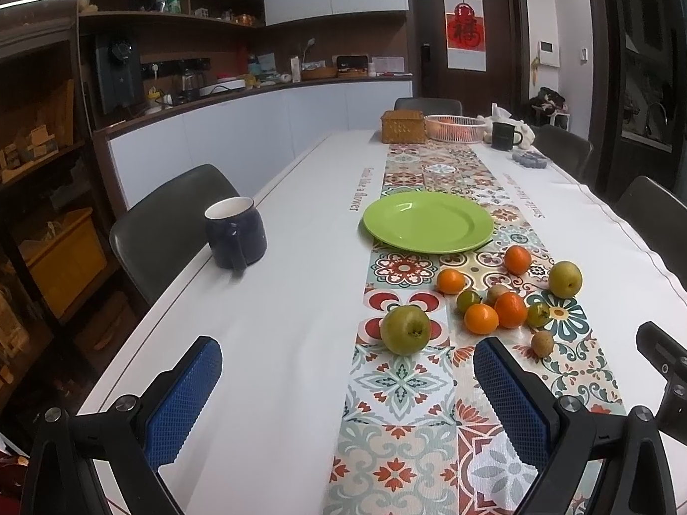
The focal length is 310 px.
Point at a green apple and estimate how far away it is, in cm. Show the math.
Position in the image: (404, 326)
Edges: (402, 305), (408, 355)
Size in pixels = sqrt((408 - 402)^2 + (355 - 305)^2) = 50 px
Physical size: about 4.7 cm
Distance = focal length * physical size / size in pixels = 310 * 4.7 / 50 = 29.1 cm
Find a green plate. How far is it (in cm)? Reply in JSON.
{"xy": [418, 220], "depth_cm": 51.3}
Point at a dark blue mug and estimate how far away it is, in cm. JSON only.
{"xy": [236, 234], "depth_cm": 38.8}
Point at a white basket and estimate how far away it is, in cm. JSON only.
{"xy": [440, 126], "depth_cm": 103.2}
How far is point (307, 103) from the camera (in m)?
1.994
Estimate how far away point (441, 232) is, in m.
0.480
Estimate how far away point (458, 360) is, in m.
0.276
